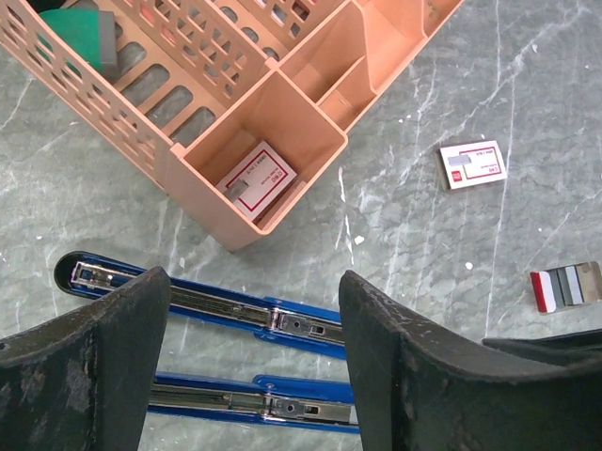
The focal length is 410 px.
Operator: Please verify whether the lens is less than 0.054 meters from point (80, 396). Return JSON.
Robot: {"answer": false}
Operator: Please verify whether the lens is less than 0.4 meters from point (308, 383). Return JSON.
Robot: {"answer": true}
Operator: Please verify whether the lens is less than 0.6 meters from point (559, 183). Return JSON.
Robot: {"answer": true}
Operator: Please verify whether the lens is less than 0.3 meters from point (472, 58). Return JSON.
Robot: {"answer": false}
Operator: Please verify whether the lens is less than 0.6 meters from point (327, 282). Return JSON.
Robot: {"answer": true}
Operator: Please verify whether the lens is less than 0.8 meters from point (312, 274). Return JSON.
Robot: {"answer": true}
